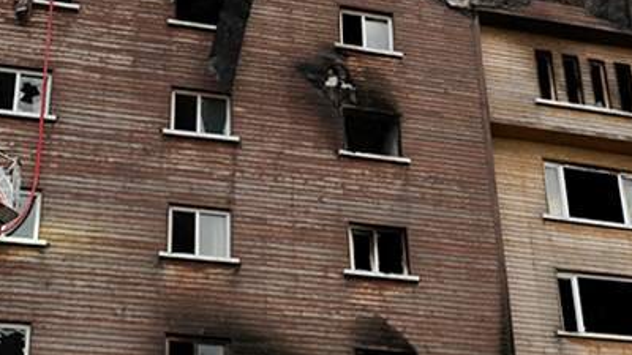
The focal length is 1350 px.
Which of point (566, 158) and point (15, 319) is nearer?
point (15, 319)

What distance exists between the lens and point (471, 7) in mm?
32064

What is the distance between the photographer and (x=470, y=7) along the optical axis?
32052mm

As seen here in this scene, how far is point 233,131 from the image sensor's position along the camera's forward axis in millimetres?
28091

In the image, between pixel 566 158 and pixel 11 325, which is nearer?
pixel 11 325

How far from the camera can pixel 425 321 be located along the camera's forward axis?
2644 centimetres

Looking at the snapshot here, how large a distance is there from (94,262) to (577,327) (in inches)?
399

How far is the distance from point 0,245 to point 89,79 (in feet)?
14.5

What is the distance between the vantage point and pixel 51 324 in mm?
24749

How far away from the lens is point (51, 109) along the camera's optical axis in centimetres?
2761

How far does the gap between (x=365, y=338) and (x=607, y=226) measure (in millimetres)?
7205

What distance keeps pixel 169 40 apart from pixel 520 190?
833cm

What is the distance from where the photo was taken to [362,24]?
31024mm

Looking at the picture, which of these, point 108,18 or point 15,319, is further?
point 108,18

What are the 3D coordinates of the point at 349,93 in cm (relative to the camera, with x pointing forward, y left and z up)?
(2936, -74, 181)

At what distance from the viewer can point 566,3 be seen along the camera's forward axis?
3298 cm

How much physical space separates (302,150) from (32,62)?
569cm

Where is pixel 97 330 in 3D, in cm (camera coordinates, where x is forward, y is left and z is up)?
(2485, 394, -278)

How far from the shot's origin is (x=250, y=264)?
26267 mm

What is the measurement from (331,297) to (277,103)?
475 cm

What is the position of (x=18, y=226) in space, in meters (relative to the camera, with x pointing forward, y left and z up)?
(25.65, 5.46, -0.92)
